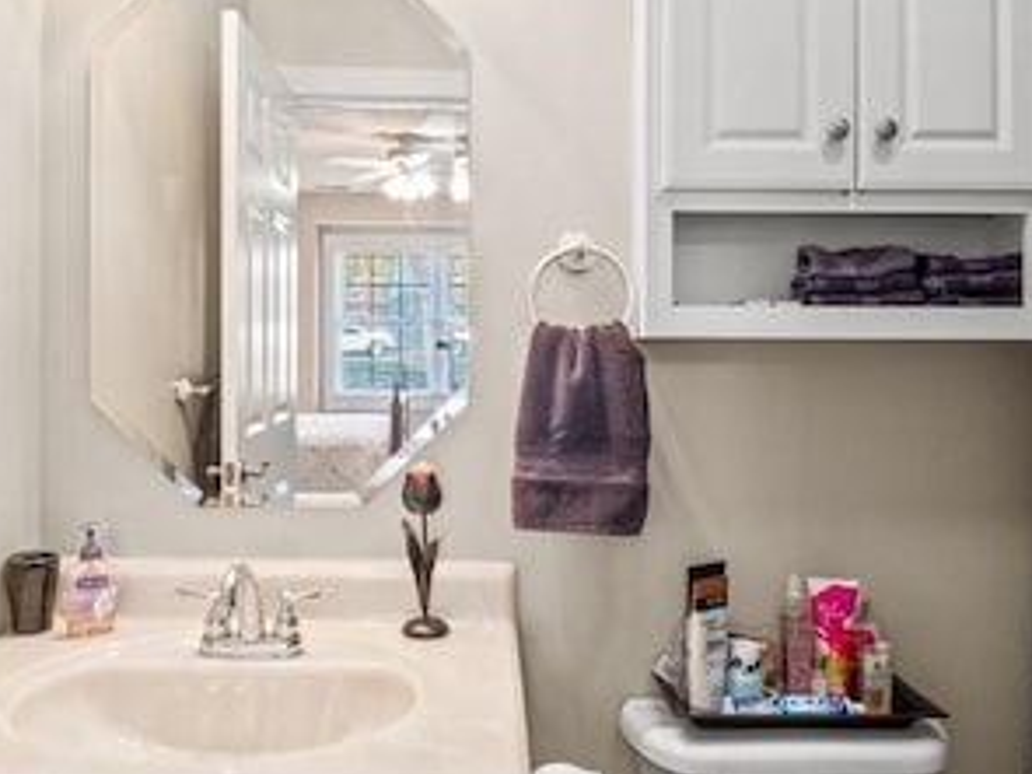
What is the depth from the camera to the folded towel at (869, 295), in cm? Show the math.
Edge pixels: (792, 293), (927, 294)
Real span across the view ≈ 19.0 cm
Span in pixels = √((927 − 792)² + (294 − 293)²) = 135 px
Focal length ≈ 1040 px
Depth = focal length × real span ÷ span in pixels = 1040 × 19.0 ÷ 135 = 146.4 cm
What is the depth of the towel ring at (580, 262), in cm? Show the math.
Edge pixels: (526, 289), (635, 289)
Real span across the view ≈ 16.3 cm
Span in pixels = 635 − 526 = 109 px
Depth = focal length × real span ÷ span in pixels = 1040 × 16.3 ÷ 109 = 155.5 cm
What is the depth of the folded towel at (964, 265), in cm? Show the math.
Edge pixels: (921, 264), (1021, 263)
Real span across the view ≈ 14.2 cm
Span in pixels = √((1021 − 921)² + (264 − 263)²) = 100 px
Depth = focal length × real span ÷ span in pixels = 1040 × 14.2 ÷ 100 = 147.7 cm
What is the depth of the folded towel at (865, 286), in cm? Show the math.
Edge pixels: (791, 290), (922, 286)
Real span across the view ≈ 18.4 cm
Span in pixels = √((922 − 791)² + (290 − 286)²) = 131 px
Depth = focal length × real span ÷ span in pixels = 1040 × 18.4 ÷ 131 = 146.1 cm
